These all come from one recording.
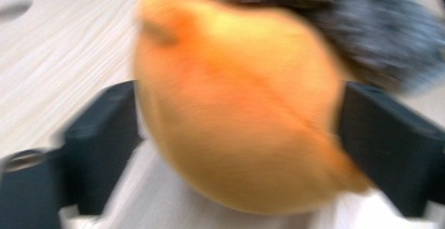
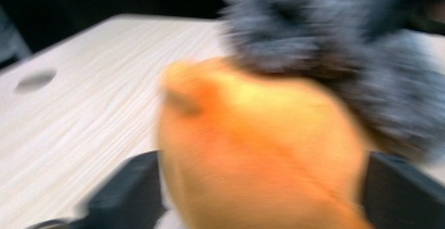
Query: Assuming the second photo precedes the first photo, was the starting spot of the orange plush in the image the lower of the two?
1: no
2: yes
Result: 2
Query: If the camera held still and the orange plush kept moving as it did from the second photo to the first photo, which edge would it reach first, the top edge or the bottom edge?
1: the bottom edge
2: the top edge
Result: 2
